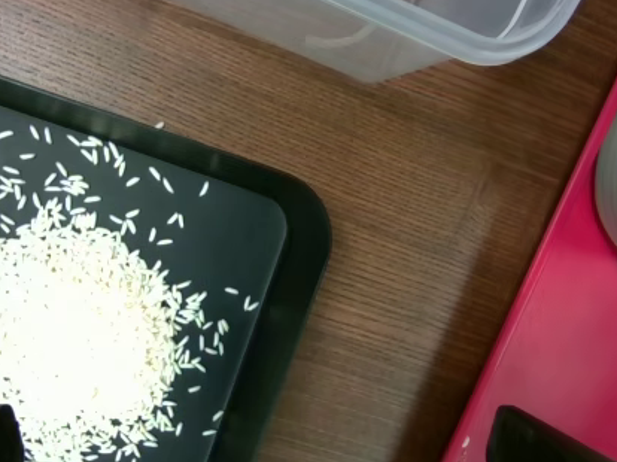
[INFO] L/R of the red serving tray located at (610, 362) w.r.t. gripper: right
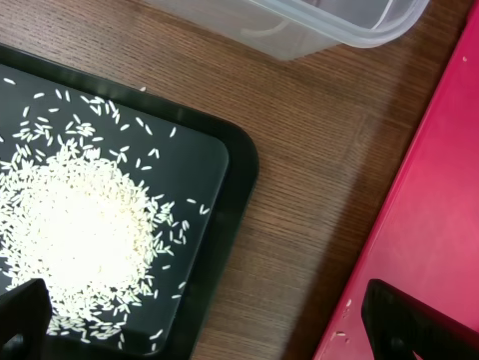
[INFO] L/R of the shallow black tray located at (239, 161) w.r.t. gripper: right
